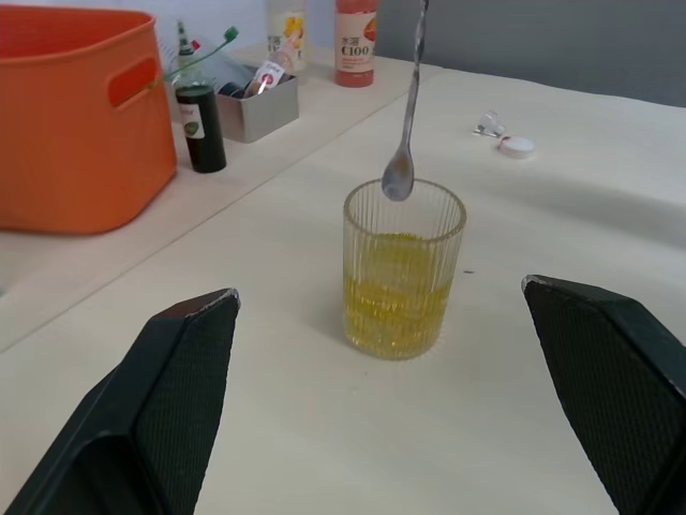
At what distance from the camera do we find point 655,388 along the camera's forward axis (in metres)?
0.061

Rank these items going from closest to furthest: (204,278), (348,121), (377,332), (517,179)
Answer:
1. (377,332)
2. (204,278)
3. (517,179)
4. (348,121)

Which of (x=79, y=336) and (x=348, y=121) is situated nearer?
(x=79, y=336)

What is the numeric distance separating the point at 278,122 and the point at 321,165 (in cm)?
11.1

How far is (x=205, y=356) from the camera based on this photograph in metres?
0.079

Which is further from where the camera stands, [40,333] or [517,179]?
[517,179]

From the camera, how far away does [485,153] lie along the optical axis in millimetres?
484

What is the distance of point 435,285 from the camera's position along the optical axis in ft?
0.784

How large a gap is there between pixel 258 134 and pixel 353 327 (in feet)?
1.080

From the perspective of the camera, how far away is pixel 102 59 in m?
0.313

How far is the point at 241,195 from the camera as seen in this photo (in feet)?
1.379

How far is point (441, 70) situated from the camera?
726 millimetres

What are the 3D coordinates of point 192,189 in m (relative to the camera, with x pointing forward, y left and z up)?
(0.429, 0.152, 0.069)

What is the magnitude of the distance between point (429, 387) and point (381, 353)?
1.42 inches

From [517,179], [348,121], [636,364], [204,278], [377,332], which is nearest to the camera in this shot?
[636,364]

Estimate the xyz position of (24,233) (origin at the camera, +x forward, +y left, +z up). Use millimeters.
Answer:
(373, 283, 22)

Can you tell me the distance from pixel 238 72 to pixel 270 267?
1.100 ft

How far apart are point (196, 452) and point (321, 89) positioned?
64.6 centimetres

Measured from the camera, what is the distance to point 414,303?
0.796 feet

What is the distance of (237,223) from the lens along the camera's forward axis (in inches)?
15.11

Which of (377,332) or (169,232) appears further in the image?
(169,232)

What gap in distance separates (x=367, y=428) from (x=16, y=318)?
257 mm

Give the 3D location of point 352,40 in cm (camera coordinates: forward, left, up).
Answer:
(61.7, -1.5, 31.9)
